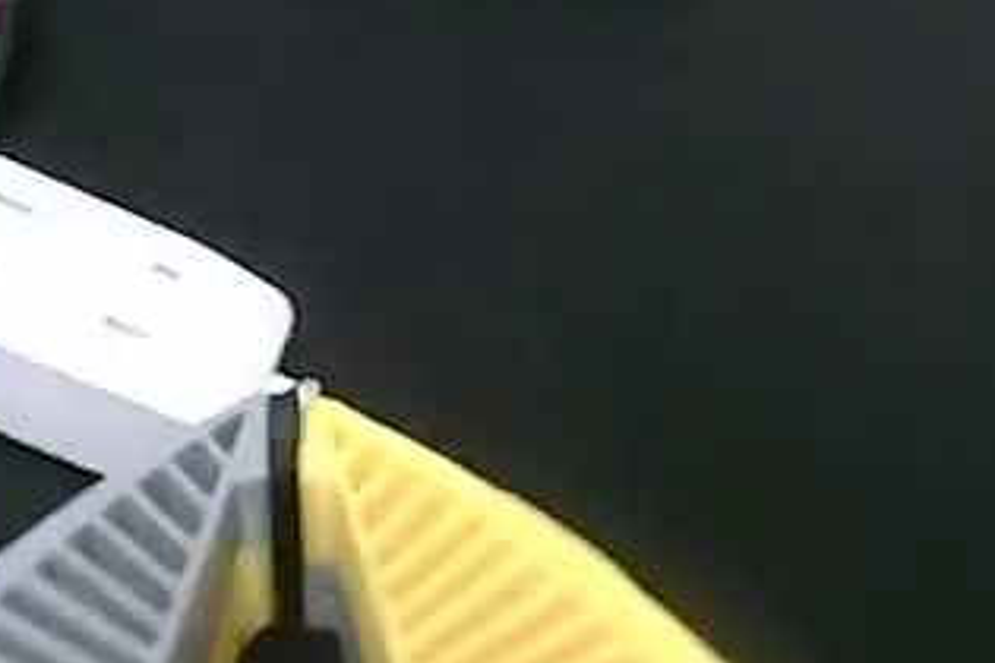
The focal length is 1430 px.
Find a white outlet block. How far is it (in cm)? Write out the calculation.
Location: (77, 320)
Edges: (26, 442), (128, 211)
Size in pixels = sqrt((128 - 26)^2 + (442 - 211)^2) = 253 px
Real size ≈ 3.3 cm
Depth = focal length * real size / size in pixels = 1430 * 3.3 / 253 = 18.7 cm
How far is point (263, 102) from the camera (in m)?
0.256
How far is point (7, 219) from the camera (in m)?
0.190
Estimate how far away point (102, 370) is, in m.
0.179
